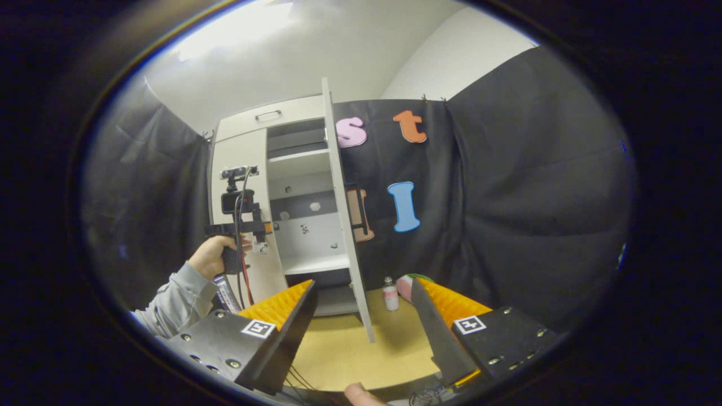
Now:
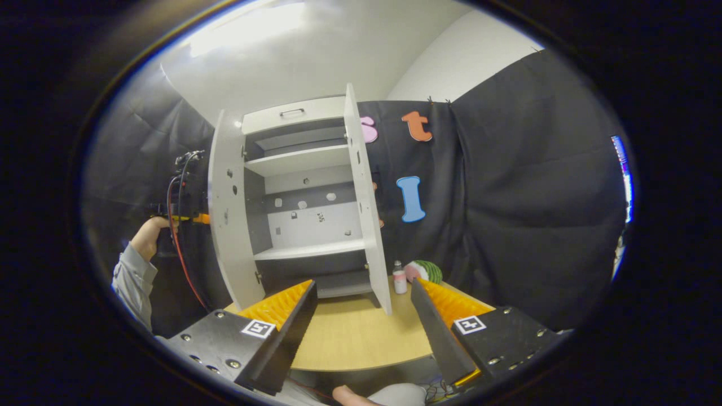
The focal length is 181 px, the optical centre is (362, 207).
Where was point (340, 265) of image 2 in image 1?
[329, 279]
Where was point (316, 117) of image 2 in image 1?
[293, 118]
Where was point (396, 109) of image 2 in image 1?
[388, 108]
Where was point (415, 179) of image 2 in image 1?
[408, 185]
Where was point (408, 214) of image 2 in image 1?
[400, 223]
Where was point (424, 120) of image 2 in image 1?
[418, 120]
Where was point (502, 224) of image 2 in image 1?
[504, 233]
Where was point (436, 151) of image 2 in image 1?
[432, 153]
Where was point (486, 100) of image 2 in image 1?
[485, 97]
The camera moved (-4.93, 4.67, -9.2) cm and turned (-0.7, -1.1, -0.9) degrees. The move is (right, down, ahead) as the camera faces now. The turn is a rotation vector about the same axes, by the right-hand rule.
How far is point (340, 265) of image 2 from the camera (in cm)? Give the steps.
Match in image 1: (329, 279)
Lens distortion: too large to triangulate
Estimated depth ~ 101.4 cm
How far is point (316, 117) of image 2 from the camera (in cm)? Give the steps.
Match in image 1: (293, 118)
Lens distortion: too large to triangulate
Estimated depth ~ 70.3 cm
